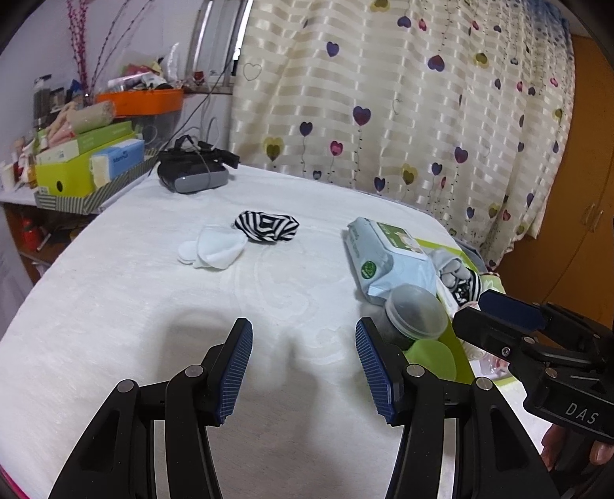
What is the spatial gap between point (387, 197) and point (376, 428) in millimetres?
745

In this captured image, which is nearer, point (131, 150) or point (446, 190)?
point (131, 150)

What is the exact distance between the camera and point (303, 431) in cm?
15.4

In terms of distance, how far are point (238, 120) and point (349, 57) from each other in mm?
391

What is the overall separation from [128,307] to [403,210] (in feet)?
2.031

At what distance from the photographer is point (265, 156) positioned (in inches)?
27.02

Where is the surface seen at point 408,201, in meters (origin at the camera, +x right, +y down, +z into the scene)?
(0.375, -0.179, 0.839)

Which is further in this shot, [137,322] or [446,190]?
[446,190]

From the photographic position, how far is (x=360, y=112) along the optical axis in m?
0.681

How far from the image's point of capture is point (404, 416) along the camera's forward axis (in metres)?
0.061

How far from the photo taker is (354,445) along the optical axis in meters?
0.150

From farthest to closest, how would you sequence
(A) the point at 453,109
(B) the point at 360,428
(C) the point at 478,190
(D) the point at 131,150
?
(C) the point at 478,190 → (A) the point at 453,109 → (D) the point at 131,150 → (B) the point at 360,428

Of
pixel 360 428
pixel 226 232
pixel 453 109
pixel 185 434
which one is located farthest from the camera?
pixel 453 109

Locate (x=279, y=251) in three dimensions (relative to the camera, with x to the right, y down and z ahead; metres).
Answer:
(-0.038, 0.003, 0.340)

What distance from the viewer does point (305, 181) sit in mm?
587

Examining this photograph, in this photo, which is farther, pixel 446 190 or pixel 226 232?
pixel 446 190

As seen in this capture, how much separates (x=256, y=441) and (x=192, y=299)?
158mm

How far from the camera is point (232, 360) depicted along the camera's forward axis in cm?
8.3

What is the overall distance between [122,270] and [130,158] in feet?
1.103

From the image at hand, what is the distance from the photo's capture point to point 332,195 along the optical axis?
552mm

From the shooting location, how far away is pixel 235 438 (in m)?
0.138

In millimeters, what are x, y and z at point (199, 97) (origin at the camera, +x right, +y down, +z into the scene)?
(-361, -522, 655)

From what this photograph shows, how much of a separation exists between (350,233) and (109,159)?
488mm
